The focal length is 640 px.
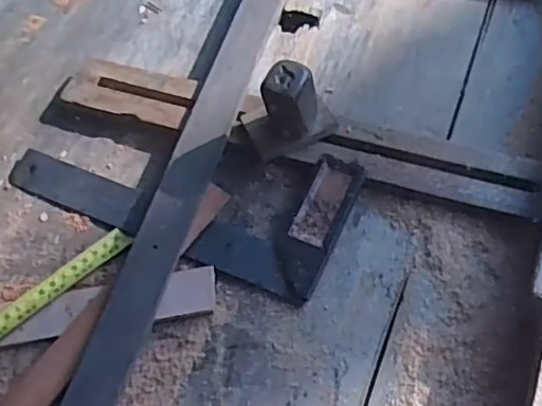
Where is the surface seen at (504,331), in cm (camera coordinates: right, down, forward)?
(16.9, 9.3, 45.3)

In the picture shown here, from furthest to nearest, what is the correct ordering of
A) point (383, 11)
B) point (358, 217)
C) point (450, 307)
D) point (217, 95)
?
1. point (383, 11)
2. point (217, 95)
3. point (358, 217)
4. point (450, 307)

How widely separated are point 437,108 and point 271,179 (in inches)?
6.59

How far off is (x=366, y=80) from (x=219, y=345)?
0.284 meters

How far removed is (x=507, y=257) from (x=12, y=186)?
437 mm

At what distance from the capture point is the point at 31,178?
60.4 centimetres

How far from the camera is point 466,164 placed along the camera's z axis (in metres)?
0.522

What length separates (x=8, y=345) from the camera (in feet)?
1.693

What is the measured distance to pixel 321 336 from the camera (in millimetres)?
481

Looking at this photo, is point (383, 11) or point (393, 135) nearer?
point (393, 135)

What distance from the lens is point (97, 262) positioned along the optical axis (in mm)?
545

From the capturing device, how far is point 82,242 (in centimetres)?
56.1

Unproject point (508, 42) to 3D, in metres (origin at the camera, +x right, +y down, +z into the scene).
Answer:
(0.233, -0.157, 0.607)

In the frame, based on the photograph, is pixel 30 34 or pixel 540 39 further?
pixel 30 34

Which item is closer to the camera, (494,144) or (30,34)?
(494,144)

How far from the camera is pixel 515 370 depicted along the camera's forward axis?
17.15 inches

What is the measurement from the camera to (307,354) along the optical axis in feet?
1.561

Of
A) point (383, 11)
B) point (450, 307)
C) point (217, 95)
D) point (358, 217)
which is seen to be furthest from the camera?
point (383, 11)

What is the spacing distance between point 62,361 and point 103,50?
0.335 meters

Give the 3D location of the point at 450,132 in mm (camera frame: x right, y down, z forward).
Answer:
(160, -63, 558)

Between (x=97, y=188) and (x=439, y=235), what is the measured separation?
301mm

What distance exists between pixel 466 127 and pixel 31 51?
18.04 inches

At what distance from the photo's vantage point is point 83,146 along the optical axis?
2.037ft
